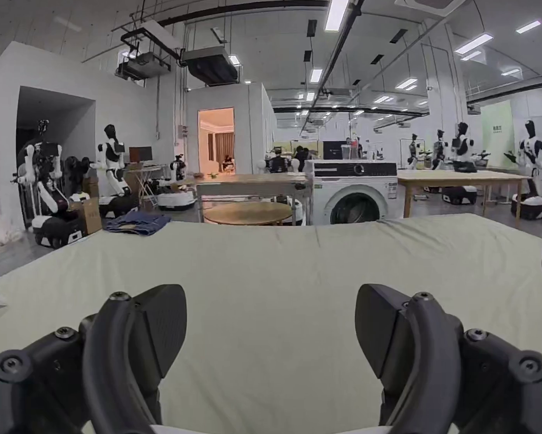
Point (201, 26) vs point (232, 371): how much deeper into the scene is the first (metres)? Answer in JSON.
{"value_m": 4.43}
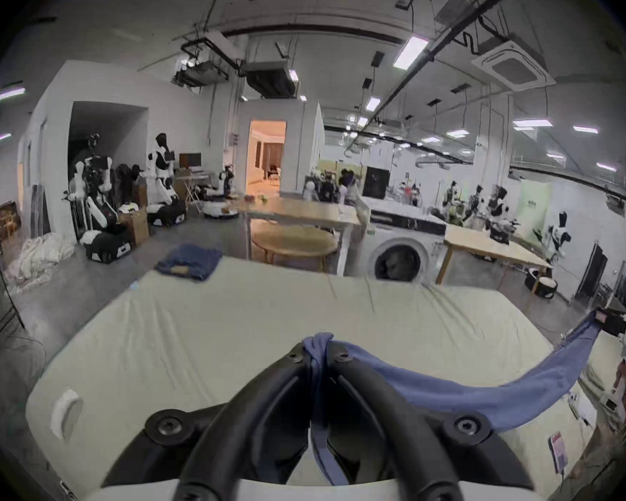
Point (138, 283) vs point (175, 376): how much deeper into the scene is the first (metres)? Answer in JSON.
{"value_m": 0.27}
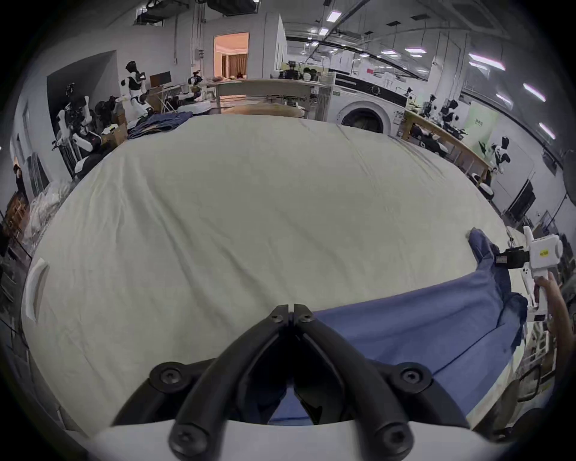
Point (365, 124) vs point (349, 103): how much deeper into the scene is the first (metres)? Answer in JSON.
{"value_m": 0.14}
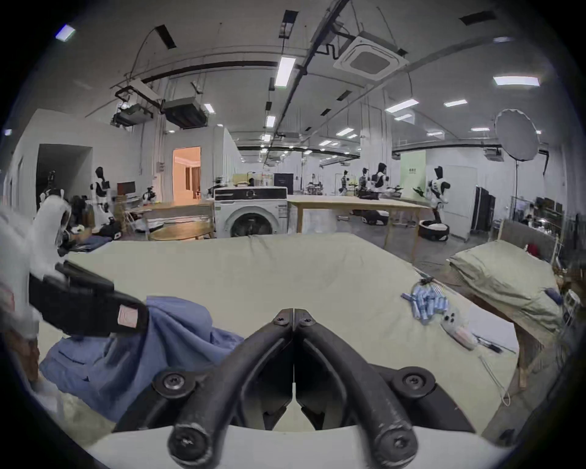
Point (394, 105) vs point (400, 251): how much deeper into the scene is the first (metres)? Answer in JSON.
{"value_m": 1.10}
